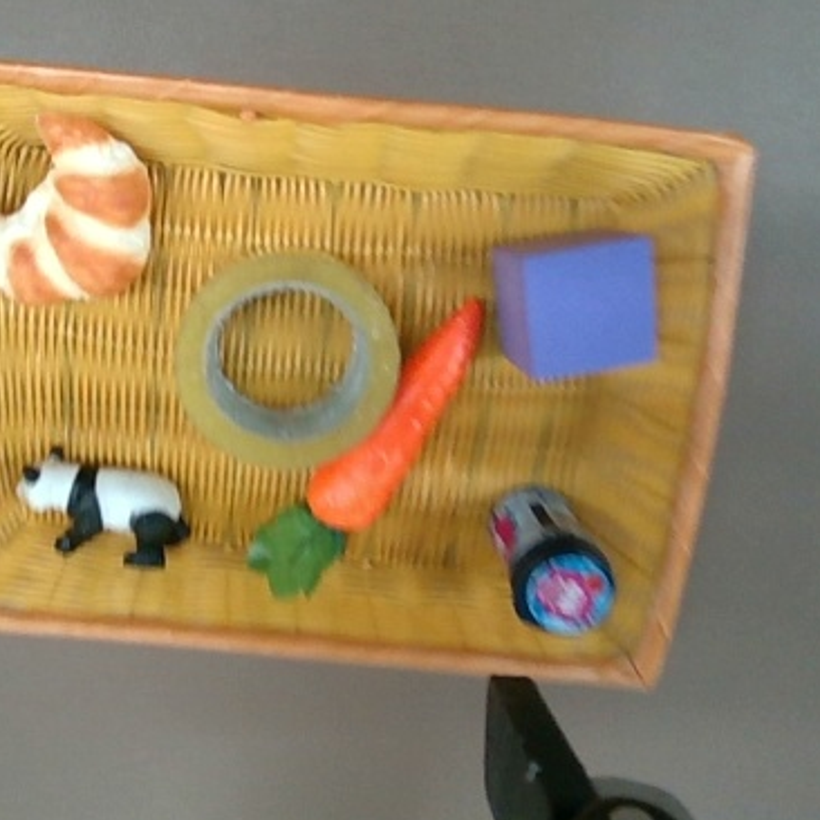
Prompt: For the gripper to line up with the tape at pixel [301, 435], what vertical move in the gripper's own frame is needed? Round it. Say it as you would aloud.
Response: Up by two centimetres.

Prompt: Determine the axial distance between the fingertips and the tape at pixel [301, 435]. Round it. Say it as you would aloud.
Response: Twenty-nine centimetres.

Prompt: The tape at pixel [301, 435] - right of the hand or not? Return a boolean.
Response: True

